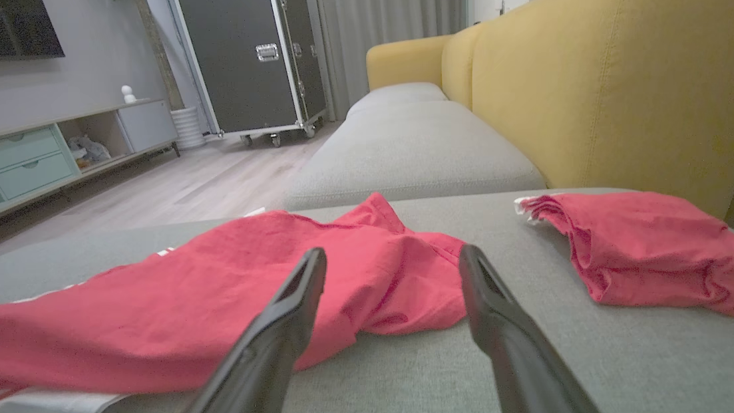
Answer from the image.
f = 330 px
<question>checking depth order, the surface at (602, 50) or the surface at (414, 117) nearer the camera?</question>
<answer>the surface at (602, 50)</answer>
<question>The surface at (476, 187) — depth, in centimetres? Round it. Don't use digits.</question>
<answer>sixty-one centimetres</answer>
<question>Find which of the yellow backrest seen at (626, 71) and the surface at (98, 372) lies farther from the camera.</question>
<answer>the yellow backrest seen at (626, 71)</answer>
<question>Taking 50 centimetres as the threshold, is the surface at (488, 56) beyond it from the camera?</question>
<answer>yep</answer>
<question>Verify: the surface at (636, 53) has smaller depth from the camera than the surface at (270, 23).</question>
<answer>yep</answer>
